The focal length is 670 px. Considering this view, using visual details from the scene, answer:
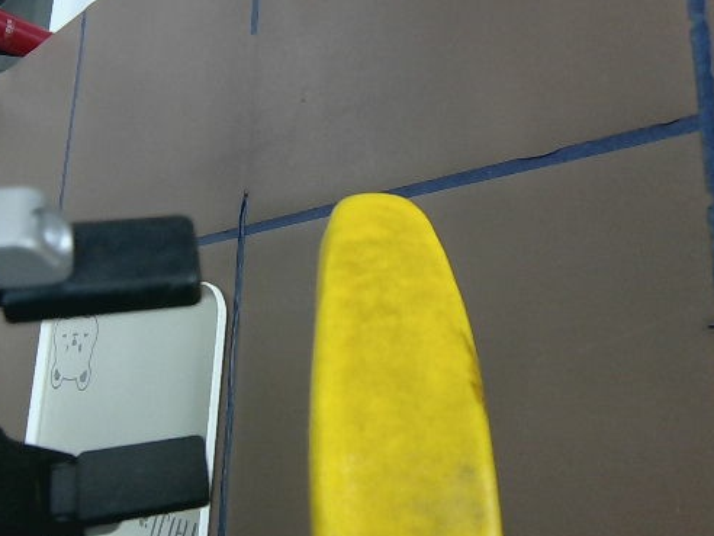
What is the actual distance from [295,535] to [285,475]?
0.149 feet

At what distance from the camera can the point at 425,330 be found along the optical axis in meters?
0.13

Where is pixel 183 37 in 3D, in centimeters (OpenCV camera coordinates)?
(-20.1, -26.8, 77.0)

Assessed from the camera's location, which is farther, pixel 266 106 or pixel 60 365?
pixel 60 365

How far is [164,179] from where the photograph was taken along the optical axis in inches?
29.27

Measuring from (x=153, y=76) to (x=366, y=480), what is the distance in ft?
2.55

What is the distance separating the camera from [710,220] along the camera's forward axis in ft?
1.19

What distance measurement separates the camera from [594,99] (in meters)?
0.42

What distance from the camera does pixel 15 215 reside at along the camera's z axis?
0.16 m

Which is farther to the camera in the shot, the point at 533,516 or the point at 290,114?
the point at 290,114

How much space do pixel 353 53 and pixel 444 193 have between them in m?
0.17

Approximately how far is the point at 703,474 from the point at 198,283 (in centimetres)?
28.6

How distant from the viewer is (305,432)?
533mm

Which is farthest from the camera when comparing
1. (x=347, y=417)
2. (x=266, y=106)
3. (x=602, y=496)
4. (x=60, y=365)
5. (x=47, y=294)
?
(x=60, y=365)

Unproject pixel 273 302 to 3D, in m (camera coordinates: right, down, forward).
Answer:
(-0.073, 0.031, 0.585)

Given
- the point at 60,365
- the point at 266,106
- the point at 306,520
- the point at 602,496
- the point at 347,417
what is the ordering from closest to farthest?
1. the point at 347,417
2. the point at 602,496
3. the point at 306,520
4. the point at 266,106
5. the point at 60,365

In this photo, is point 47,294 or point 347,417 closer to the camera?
point 347,417

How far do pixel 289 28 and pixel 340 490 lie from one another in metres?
0.59

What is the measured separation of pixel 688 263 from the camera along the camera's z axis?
0.37m

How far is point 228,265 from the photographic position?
63.9 centimetres

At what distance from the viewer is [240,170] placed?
2.139 ft

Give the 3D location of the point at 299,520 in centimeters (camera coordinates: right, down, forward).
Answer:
(-4.5, 19.6, 52.0)

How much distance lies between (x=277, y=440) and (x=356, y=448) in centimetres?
44.9
